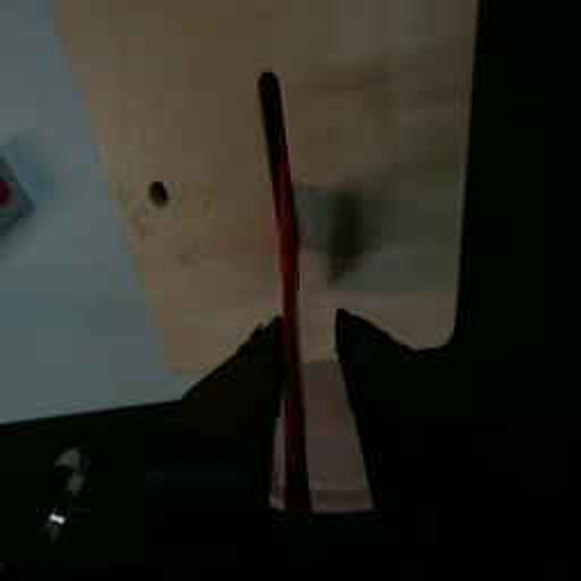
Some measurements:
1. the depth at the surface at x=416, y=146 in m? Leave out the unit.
0.152
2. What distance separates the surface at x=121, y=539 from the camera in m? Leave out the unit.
0.478
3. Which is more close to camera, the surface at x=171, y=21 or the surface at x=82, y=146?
surface at x=171, y=21
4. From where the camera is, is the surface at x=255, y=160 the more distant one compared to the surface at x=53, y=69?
no
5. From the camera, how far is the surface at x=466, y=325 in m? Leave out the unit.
0.311
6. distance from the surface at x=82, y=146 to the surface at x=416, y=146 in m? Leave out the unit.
0.238
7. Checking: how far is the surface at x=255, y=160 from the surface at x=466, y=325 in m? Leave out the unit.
0.238
